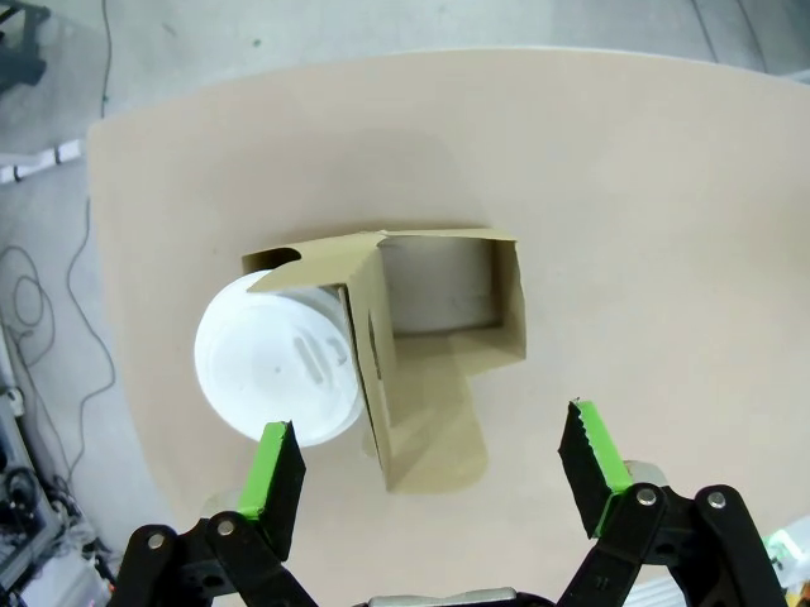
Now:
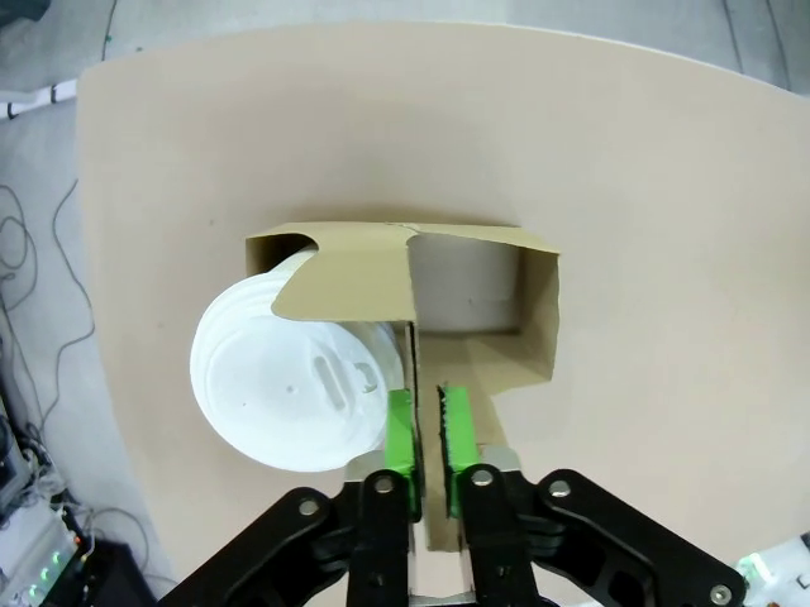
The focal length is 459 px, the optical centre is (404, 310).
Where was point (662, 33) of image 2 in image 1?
[634, 37]
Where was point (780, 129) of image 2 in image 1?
[732, 105]
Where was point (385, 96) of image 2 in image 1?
[356, 125]
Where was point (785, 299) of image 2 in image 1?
[762, 267]
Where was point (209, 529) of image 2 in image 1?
hidden
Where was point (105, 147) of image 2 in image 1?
[115, 193]
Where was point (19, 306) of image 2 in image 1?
[39, 362]
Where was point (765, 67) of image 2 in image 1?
[740, 55]
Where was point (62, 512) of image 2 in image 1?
[95, 561]
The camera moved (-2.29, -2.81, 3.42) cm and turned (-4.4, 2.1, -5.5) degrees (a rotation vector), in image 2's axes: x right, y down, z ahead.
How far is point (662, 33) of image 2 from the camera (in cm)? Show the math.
In image 1: (634, 37)
Lens distortion: too large to triangulate
Depth ~ 104.8 cm
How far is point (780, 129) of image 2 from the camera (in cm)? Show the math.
In image 1: (732, 105)
Lens distortion: too large to triangulate
Depth ~ 30.7 cm
